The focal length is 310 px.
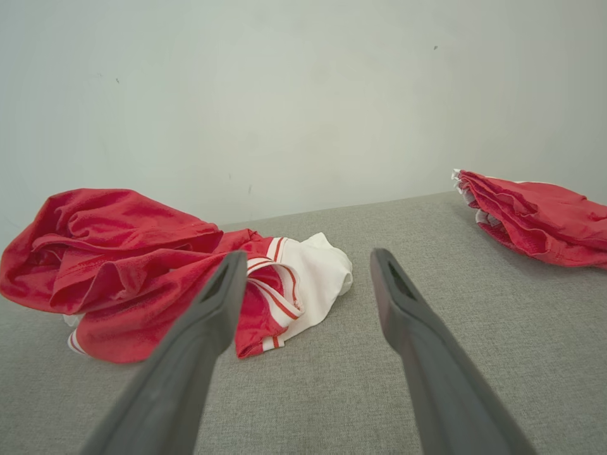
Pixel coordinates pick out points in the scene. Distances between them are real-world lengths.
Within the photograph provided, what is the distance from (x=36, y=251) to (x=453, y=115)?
619 mm

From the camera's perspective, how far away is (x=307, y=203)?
2.128 ft

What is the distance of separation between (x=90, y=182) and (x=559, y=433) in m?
0.78

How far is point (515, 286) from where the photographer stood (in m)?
0.25

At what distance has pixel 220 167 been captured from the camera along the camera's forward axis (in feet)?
2.05

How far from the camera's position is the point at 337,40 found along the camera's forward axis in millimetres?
515

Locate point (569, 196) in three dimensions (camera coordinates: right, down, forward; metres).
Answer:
(0.305, -0.036, 0.335)

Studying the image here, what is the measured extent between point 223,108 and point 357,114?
24.6cm

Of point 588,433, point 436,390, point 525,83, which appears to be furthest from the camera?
point 525,83

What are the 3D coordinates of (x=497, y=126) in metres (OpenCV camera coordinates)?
(0.362, -0.189, 0.555)

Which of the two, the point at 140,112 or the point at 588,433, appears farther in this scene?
the point at 140,112

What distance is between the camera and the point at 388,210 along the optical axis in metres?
0.43

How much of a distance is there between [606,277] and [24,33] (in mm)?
892

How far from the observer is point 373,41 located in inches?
20.11

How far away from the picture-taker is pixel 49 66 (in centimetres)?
55.7

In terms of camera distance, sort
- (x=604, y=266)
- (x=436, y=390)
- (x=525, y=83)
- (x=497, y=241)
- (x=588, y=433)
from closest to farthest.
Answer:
(x=436, y=390) → (x=588, y=433) → (x=604, y=266) → (x=497, y=241) → (x=525, y=83)

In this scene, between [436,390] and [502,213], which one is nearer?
[436,390]

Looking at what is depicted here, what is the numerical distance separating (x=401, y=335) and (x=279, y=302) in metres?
0.17

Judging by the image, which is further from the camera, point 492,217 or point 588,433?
point 492,217

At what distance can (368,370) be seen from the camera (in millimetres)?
210

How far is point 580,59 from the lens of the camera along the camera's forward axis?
49.3cm

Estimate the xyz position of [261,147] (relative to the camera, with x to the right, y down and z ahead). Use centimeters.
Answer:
(-8.1, -15.4, 60.2)

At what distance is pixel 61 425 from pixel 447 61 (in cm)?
66.6
